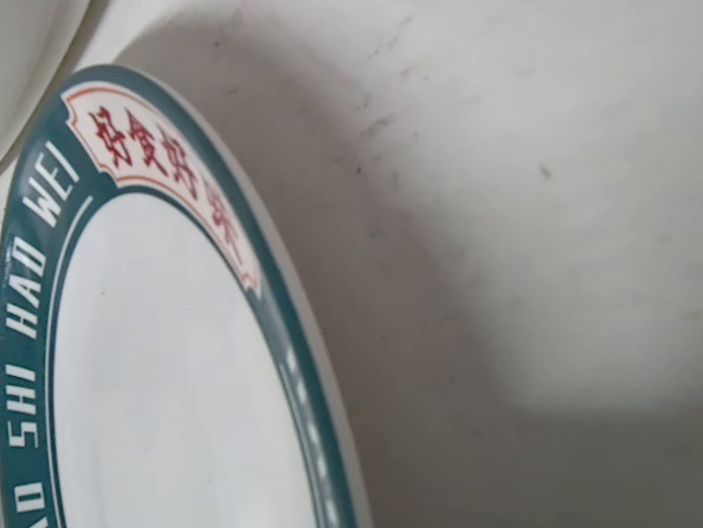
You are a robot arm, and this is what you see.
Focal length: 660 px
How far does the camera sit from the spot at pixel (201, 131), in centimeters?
10 cm
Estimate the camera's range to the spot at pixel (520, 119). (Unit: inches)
3 in
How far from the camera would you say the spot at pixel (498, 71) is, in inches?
3 in
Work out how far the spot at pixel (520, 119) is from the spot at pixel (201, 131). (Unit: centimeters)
5 cm
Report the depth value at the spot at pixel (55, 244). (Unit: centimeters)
17 cm
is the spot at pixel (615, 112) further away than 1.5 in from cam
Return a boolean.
True
